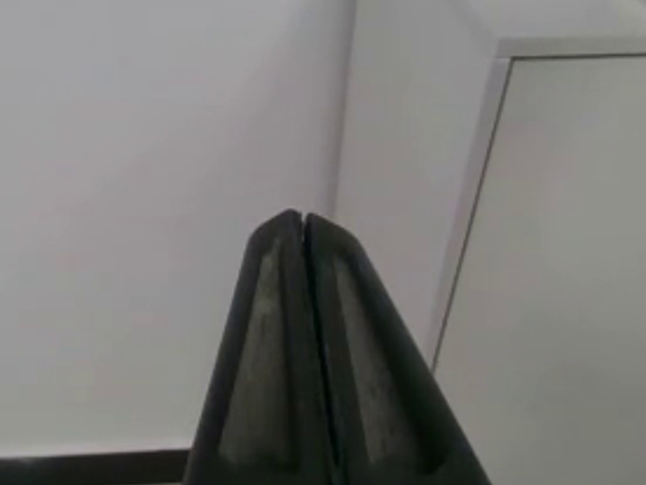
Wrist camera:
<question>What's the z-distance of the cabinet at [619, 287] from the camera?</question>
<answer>~17.7 inches.</answer>
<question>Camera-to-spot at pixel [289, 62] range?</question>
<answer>~23.3 inches.</answer>
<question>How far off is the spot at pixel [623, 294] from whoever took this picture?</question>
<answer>~17.9 inches.</answer>
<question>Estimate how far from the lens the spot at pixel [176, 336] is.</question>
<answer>~30.1 inches.</answer>
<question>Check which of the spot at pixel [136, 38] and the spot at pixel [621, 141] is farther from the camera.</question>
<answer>The spot at pixel [136, 38].</answer>
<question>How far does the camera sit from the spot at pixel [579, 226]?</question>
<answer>~16.3 inches.</answer>
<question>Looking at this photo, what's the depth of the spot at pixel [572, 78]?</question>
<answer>~14.0 inches.</answer>
